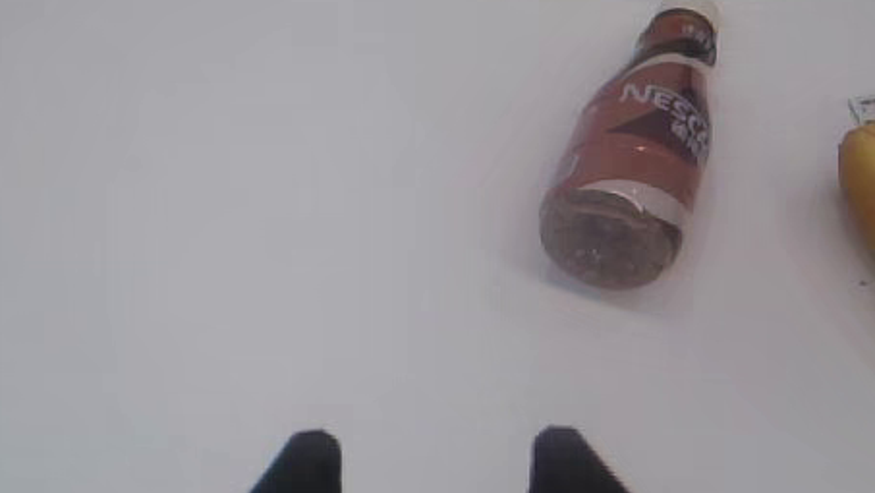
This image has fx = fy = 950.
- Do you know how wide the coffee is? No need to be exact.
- 0.05 m
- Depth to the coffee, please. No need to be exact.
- 0.38 m
